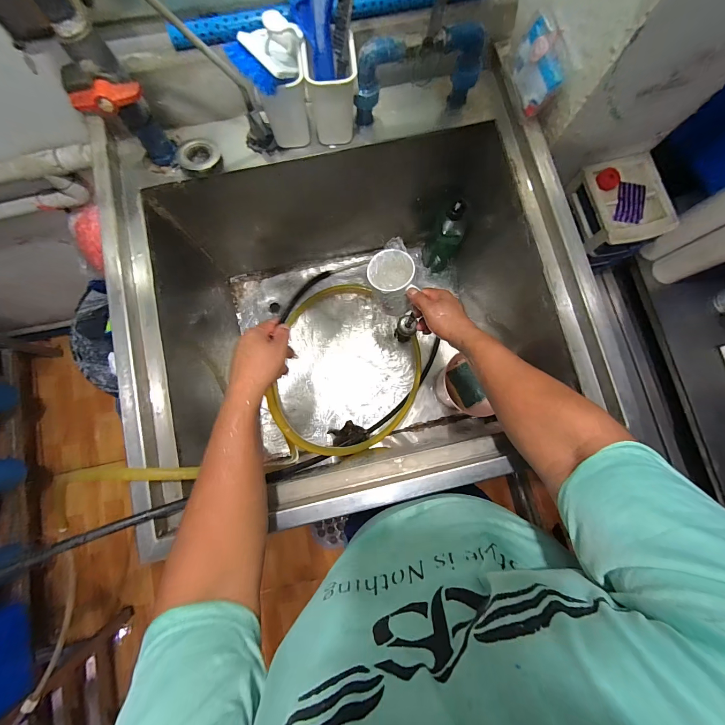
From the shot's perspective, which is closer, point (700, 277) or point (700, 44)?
point (700, 44)

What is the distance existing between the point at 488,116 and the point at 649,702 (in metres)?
0.713

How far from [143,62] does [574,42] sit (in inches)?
24.56

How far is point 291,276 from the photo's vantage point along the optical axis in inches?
34.45

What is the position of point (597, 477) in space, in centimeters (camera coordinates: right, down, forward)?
(19.4, 9.5, 26.2)

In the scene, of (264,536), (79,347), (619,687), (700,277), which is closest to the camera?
(619,687)

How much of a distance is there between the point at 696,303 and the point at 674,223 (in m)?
0.243

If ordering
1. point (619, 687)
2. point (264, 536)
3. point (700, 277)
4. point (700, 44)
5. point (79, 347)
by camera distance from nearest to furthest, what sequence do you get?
1. point (619, 687)
2. point (264, 536)
3. point (700, 44)
4. point (700, 277)
5. point (79, 347)

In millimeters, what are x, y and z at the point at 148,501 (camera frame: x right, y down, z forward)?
(-285, 185, 422)

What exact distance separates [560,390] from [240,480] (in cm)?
35.7

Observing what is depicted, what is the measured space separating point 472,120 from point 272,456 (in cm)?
83.7

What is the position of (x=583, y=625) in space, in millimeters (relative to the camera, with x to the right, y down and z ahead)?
(127, 151, 182)

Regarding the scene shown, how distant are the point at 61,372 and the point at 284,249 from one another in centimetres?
109.3

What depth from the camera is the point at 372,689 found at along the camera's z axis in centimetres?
21.2

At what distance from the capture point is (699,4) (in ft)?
1.200

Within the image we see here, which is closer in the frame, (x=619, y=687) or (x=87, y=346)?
(x=619, y=687)

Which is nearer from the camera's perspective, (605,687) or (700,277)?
(605,687)

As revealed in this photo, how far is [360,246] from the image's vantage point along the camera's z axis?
89.7 cm

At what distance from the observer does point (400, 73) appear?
1.509ft

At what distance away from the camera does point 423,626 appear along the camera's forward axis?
0.264 m

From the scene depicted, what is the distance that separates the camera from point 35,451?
1.201 m

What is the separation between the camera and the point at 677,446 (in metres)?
0.665

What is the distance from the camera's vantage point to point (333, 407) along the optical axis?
2.741ft
